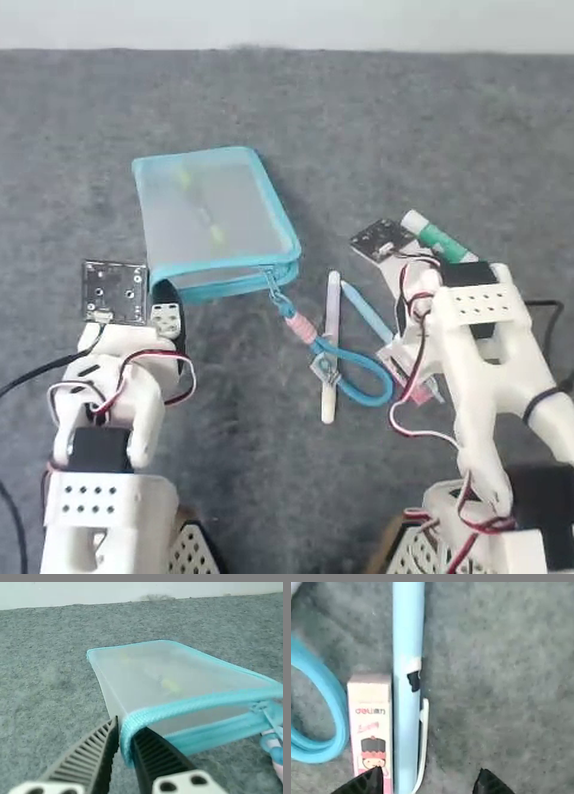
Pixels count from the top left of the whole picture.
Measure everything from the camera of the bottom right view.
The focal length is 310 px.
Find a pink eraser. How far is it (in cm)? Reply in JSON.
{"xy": [370, 722], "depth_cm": 12.2}
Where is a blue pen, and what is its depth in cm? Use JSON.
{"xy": [408, 646], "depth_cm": 11.6}
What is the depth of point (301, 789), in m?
0.16
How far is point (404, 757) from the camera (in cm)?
13.5
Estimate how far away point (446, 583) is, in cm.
11.3
